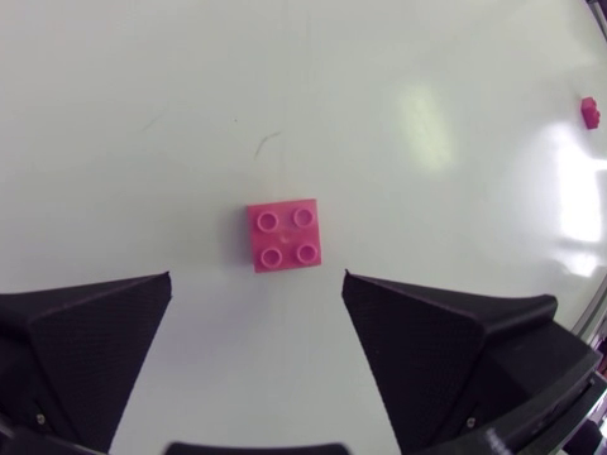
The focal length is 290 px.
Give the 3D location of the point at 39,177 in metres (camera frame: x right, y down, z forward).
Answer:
(-0.159, -0.028, 0.117)

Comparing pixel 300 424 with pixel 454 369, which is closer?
pixel 454 369

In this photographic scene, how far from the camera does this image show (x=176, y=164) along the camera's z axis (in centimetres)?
13.5

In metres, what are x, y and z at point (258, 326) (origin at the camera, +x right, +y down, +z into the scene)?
(-0.024, 0.056, 0.153)

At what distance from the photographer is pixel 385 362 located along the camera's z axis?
83 millimetres

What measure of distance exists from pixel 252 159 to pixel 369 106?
7.5 cm

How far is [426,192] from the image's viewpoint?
0.164m

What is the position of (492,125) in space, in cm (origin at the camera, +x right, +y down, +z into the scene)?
(14.7, -7.1, 17.3)

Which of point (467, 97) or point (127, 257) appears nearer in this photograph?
point (127, 257)

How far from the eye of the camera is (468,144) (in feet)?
0.553

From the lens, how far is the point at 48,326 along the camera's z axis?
0.036 m

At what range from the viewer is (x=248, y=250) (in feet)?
0.482

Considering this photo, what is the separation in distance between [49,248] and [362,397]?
0.745 ft

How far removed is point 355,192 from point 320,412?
14.7cm

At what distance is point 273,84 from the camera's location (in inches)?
5.53

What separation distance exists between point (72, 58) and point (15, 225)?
0.387ft

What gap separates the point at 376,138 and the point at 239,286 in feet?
0.366

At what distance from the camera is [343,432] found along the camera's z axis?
6.89 inches

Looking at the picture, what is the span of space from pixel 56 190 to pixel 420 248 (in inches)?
8.81

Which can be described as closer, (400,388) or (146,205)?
(400,388)

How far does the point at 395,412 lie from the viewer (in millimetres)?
73
